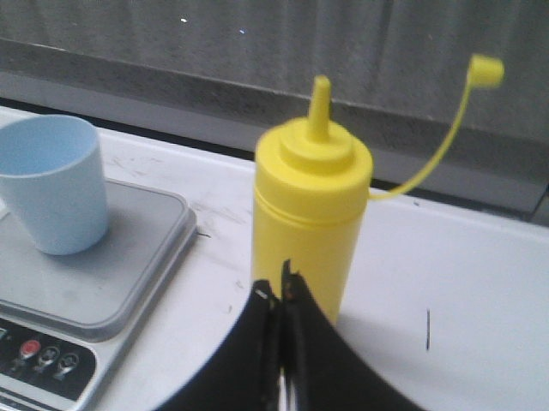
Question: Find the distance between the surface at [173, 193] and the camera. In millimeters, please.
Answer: 381 mm

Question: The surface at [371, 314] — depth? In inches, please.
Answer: 13.4 in

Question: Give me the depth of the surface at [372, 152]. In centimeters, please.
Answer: 45.2 cm

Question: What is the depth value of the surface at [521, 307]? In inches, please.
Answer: 14.0 in

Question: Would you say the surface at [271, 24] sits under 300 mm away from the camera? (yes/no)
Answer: no

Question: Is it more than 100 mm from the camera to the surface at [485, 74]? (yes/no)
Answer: yes

